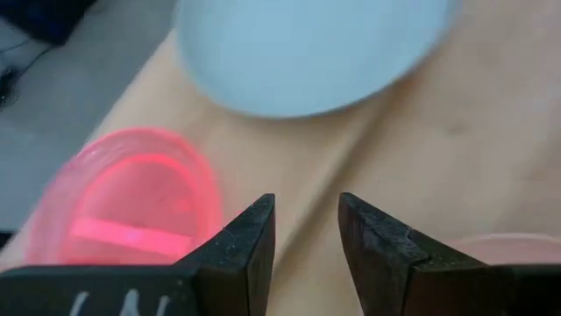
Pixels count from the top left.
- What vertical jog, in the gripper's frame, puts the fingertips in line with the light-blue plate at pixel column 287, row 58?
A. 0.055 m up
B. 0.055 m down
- A
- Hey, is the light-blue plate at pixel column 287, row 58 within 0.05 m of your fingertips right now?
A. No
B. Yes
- A
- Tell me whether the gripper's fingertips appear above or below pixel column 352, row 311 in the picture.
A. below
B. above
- B
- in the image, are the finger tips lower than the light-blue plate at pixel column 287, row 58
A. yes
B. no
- A
